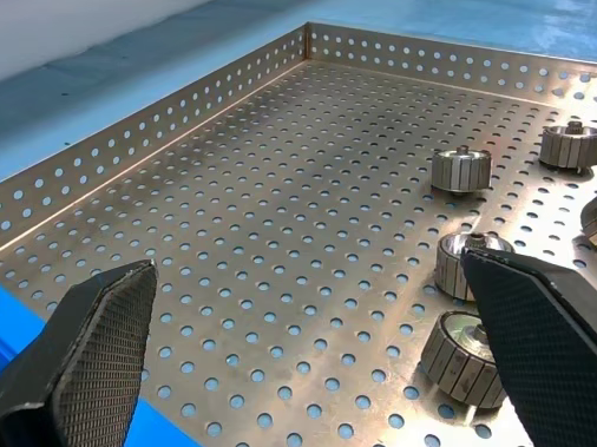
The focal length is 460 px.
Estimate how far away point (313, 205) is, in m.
0.300
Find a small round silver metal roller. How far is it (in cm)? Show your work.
Pixel: (461, 168)
Endpoints: (432, 169), (490, 169)
Span in pixels = 490 - 432 = 58 px
Actual span ≈ 3.5 cm
Depth = focal length × actual span / span in pixels = 460 × 3.5 / 58 = 27.8 cm
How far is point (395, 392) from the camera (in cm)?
19.7
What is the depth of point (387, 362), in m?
0.208
